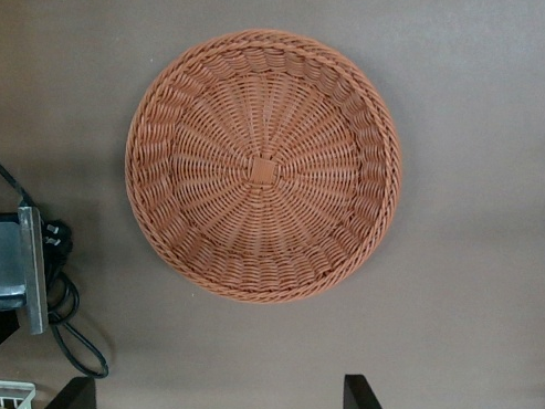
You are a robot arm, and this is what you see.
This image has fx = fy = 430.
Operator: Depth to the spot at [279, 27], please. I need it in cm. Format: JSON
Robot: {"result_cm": 46.8}
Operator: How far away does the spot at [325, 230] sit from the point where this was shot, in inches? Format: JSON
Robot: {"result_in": 20.1}
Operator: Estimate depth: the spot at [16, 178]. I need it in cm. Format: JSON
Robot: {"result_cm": 53.0}
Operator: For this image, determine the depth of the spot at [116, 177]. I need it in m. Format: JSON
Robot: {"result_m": 0.524}
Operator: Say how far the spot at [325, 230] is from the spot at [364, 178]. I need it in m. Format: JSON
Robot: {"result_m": 0.077}
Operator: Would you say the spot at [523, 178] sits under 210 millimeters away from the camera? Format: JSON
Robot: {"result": false}
